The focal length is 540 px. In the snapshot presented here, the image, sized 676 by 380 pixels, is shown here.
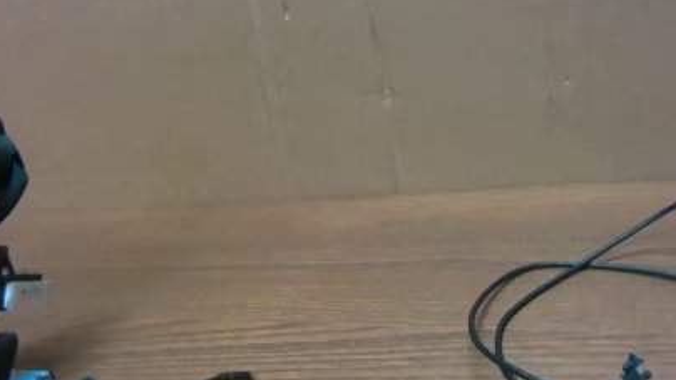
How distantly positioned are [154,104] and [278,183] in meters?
0.194

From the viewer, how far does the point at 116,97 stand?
737mm

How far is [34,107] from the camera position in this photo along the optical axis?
2.589ft

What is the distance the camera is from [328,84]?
0.635 meters

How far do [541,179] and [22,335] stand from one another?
21.79 inches

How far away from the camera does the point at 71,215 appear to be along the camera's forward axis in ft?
2.720

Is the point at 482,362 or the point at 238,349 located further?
the point at 238,349

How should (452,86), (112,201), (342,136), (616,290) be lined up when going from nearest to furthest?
(616,290), (452,86), (342,136), (112,201)

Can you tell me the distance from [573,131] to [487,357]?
0.991 ft

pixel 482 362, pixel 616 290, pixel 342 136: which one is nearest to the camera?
pixel 482 362

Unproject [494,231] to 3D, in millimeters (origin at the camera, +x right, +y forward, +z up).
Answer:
(152, 522, -41)

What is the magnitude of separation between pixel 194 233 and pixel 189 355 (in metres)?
0.249

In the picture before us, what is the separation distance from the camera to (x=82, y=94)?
2.471ft

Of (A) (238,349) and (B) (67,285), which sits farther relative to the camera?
(B) (67,285)

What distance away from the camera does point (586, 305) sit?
394mm

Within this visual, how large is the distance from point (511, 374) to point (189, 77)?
0.523m

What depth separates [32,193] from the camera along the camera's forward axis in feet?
2.803

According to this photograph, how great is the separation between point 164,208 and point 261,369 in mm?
425

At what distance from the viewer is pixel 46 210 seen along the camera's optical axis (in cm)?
85.9

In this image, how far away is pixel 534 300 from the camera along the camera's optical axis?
0.413 m

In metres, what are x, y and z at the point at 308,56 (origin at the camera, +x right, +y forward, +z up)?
(-0.033, 0.629, 0.153)

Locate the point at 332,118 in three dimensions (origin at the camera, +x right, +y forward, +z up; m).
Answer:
(-0.006, 0.648, 0.085)
